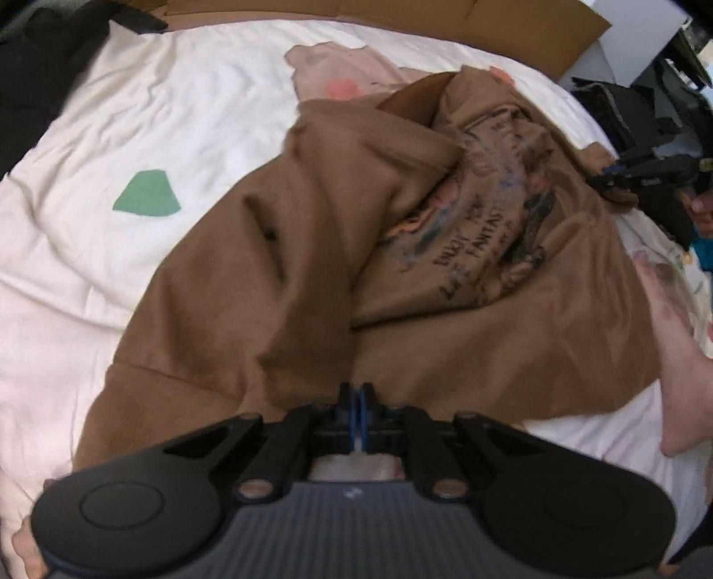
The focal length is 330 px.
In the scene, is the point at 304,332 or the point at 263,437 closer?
the point at 263,437

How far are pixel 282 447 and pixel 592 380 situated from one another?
0.22 m

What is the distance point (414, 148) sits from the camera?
18.7cm

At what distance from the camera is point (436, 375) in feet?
0.57

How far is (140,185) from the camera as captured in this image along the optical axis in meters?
0.19

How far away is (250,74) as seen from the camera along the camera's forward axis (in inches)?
9.85

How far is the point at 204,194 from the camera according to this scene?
0.20m

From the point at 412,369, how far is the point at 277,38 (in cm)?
39.0

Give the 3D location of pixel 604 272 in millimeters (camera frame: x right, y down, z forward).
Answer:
(210, -31, 224)

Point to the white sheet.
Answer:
[89,134]

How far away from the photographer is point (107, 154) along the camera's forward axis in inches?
7.25

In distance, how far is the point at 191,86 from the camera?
0.23 metres

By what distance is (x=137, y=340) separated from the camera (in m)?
0.14

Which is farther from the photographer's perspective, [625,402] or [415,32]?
[415,32]

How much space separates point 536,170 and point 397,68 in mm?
199

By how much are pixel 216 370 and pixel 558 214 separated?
283mm

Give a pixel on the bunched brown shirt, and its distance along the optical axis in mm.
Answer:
[312,267], 162 mm

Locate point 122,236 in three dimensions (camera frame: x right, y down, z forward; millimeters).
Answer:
(-153, -47, 172)
